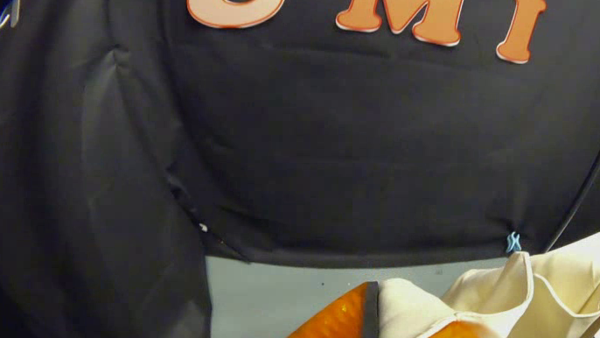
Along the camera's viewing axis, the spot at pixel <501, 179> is 829 mm out.
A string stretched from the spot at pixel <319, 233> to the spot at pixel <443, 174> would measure 544 mm.
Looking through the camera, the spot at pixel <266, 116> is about 790 mm away.
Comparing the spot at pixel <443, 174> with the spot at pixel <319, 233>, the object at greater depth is the spot at pixel <319, 233>.
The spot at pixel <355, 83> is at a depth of 704 mm.
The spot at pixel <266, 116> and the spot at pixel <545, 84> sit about 888 mm from each other.
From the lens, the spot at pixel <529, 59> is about 564 mm away.
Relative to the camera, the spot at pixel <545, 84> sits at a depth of 591 mm.
